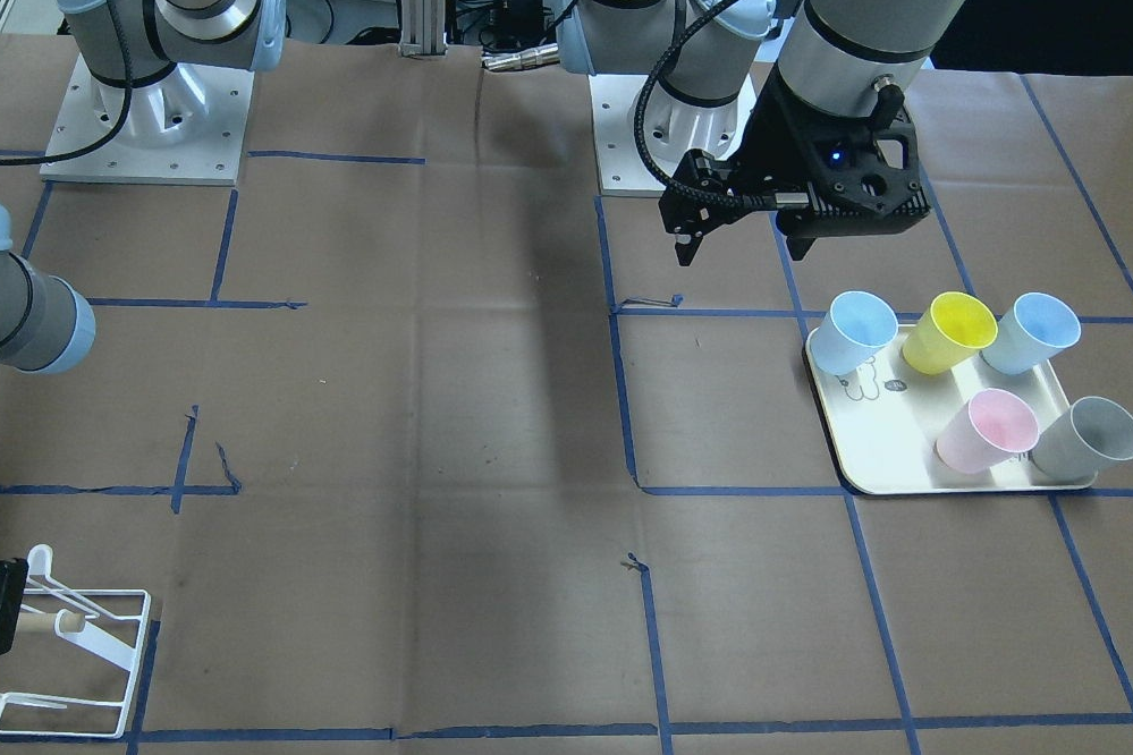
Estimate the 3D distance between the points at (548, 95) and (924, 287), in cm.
57.2
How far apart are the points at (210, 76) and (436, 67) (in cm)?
32.3
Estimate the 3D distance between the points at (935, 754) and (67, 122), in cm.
126.5
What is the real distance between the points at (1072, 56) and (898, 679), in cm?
198.6
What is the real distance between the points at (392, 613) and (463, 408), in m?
0.240
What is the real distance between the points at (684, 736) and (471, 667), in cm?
21.0
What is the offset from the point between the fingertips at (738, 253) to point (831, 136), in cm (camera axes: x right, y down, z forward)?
0.3, -4.5, -15.8
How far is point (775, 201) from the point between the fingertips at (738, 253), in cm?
17.9
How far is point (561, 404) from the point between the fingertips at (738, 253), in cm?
33.5
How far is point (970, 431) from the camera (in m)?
0.839
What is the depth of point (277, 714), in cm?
73.9
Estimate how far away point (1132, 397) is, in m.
0.953
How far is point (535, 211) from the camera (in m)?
1.056
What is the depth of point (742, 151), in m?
0.526
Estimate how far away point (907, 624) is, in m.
0.805
